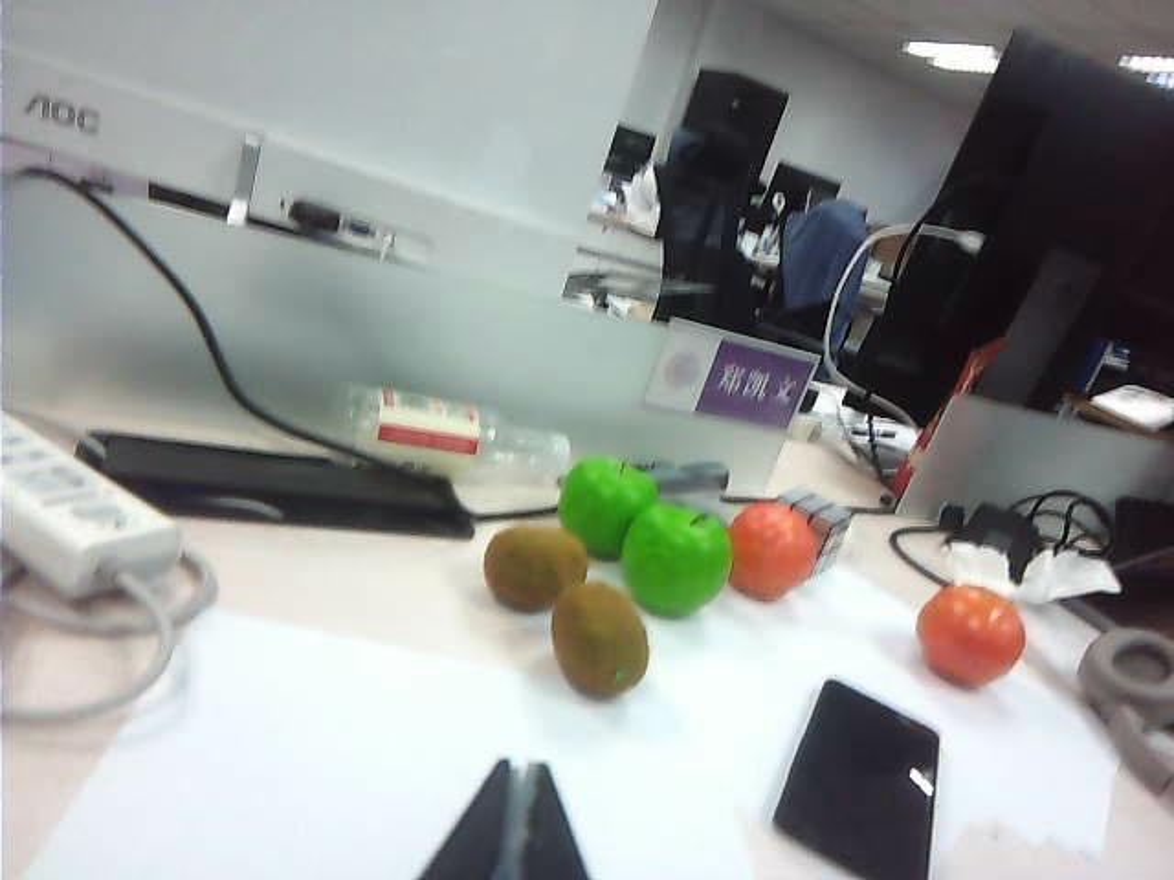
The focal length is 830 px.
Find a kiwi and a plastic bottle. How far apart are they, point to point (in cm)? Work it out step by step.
Kiwi: at (532, 560), depth ≈ 53.5 cm
Plastic bottle: at (450, 439), depth ≈ 67.4 cm
Gap in the image plane ≈ 11.1 cm
Depth gap = 67.4 − 53.5 = 13.9 cm
Total distance = √(gap in the image plane² + depth gap²) = √(11.1² + 13.9²) = 17.8 cm
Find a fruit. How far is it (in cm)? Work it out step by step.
Pixel: (597, 627)
Edges: (581, 586), (617, 693)
Size in the image = √((617 − 581)² + (693 − 586)²) = 113 px
Real size ≈ 6.5 cm
Depth = focal length × real size ÷ size in the image = 830 × 6.5 ÷ 113 = 47.7 cm
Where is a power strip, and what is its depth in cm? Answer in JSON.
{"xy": [76, 527], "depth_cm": 41.8}
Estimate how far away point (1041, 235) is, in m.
1.07
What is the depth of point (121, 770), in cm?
34.7
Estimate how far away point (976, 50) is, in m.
6.64
